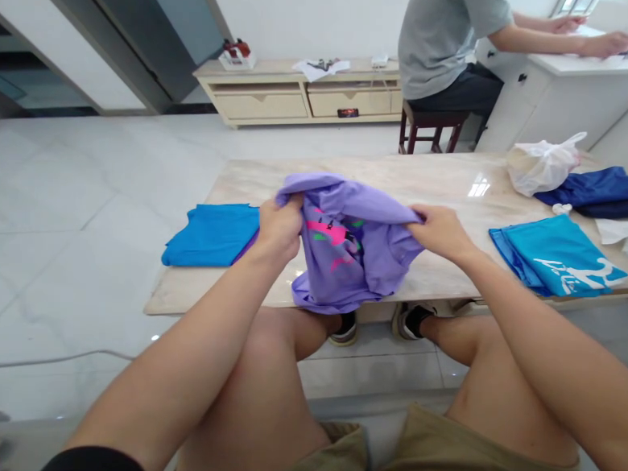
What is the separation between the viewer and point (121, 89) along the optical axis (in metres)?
2.47

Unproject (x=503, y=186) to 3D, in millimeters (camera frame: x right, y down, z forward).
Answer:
(593, -210, 682)

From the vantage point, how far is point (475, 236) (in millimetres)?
573

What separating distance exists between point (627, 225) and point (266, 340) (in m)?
0.89

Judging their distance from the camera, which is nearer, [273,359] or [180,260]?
[273,359]

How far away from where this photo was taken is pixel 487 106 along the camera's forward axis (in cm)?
104.9

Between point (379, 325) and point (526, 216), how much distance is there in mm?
1016

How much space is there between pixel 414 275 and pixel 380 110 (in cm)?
187.4

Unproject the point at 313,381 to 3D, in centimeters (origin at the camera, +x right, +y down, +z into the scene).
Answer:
(0.2, 64.4, 82.6)

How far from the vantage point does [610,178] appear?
53.6 cm

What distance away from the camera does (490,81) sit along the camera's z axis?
977 mm

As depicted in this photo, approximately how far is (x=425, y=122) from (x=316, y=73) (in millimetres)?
955

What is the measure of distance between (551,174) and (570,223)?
7.81 inches

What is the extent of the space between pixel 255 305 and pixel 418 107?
129.3 cm

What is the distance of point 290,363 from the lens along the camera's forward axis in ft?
1.12

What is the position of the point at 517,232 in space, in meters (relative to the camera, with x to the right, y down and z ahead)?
(0.497, -0.011, 0.518)

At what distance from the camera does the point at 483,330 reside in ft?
1.07

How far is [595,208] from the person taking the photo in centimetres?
51.0

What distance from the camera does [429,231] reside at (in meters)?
0.33
